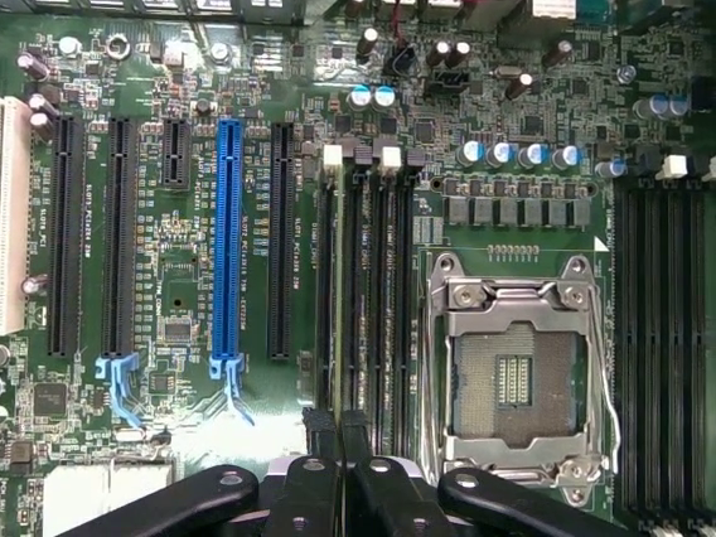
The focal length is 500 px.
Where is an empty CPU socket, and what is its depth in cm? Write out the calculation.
Pixel: (514, 373)
Endpoints: (446, 376), (604, 381)
Apparent span = √((604 - 446)² + (381 - 376)²) = 158 px
Physical span ≈ 6.8 cm
Depth = focal length · physical span / apparent span = 500 · 6.8 / 158 = 21.5 cm
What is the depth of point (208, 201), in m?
0.198
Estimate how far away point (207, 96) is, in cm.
20.0
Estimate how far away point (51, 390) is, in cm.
19.1
